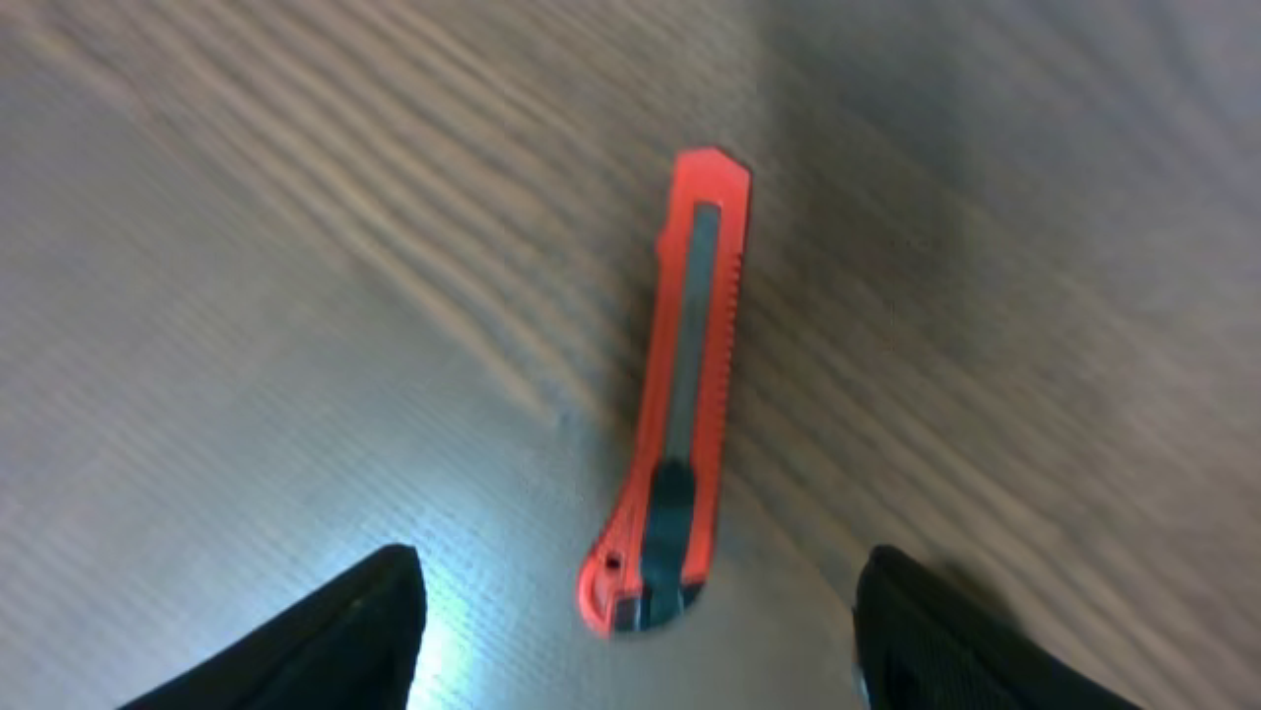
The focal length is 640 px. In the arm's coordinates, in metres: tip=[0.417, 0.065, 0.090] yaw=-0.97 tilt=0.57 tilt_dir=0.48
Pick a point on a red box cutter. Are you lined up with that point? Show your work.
Red box cutter: pixel (645, 568)
Spot straight below the gripper: (606, 502)
Offset right in the image ≈ 0.011 m
Offset up in the image ≈ -0.017 m
Image right, in the arm's axes = (cos(yaw), sin(yaw)) = (cos(-0.97), sin(-0.97)) = (0.565, -0.825)
Image up, in the arm's axes = (-sin(yaw), cos(yaw)) = (0.825, 0.565)
Move = offset right × image right + offset up × image up = 0.011 × (0.565, -0.825) + (-0.017) × (0.825, 0.565) = (-0.008, -0.019) m
Goal = tip + move = (0.417, 0.065) + (-0.008, -0.019) = (0.409, 0.046) m
Distance to move = √((-0.008)² + (-0.019)²) = 0.021 m
Lined up (within 0.02 m)? 0.021 ≥ 0.02, so no
